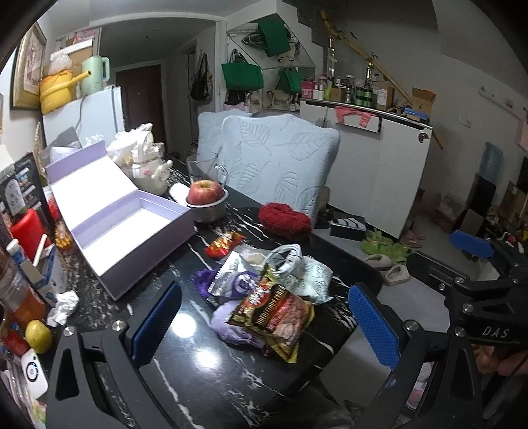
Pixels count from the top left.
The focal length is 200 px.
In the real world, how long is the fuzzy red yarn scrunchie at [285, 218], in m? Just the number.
0.108

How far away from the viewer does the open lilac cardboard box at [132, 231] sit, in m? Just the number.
0.397

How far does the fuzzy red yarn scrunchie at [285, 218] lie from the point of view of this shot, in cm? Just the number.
37.0

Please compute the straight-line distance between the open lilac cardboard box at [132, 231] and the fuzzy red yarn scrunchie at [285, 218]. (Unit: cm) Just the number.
34.4

